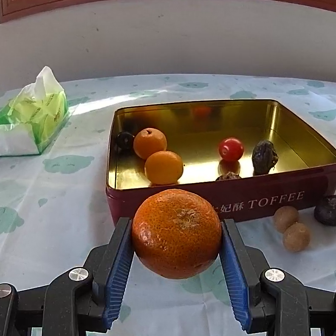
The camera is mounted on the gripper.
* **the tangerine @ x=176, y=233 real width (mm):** 39
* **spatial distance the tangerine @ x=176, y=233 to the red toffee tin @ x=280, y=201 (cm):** 16.1
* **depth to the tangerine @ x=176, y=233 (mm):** 101
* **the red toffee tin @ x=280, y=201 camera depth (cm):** 22.8
